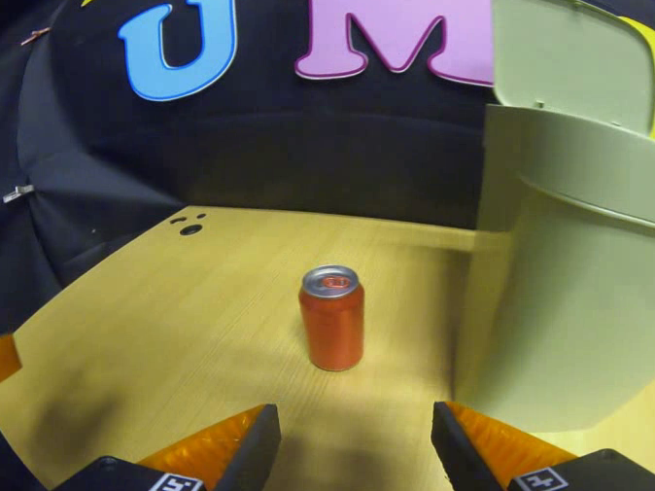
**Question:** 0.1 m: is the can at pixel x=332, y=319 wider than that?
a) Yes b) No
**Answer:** b

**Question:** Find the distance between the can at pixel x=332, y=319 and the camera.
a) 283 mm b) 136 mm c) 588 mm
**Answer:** a

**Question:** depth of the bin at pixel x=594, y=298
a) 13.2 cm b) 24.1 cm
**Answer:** a

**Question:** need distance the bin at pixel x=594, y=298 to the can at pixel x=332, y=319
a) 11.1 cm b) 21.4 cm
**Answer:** b

